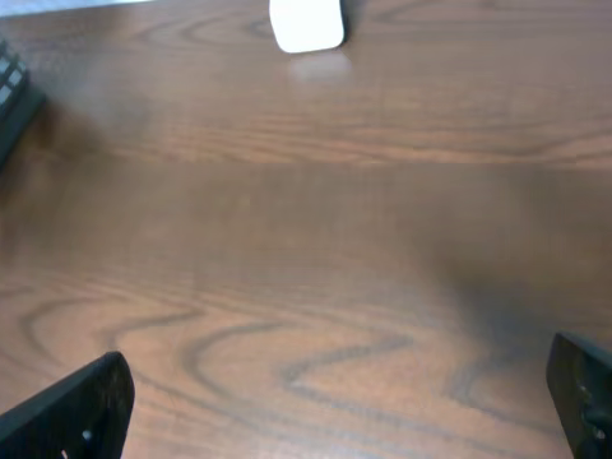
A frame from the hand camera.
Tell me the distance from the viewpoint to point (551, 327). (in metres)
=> Relative to the camera, point (551, 327) sits at a depth of 0.313 m.
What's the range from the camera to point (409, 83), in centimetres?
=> In camera coordinates, point (409, 83) has a depth of 47.6 cm.
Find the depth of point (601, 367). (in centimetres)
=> Point (601, 367) has a depth from the camera of 7.4 cm.
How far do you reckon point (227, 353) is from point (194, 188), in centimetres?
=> The distance of point (227, 353) from point (194, 188) is about 20.2 cm.
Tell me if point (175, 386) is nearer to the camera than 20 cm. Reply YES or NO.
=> NO
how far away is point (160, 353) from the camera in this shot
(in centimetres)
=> Measured from the camera, point (160, 353) is 39.7 cm away.
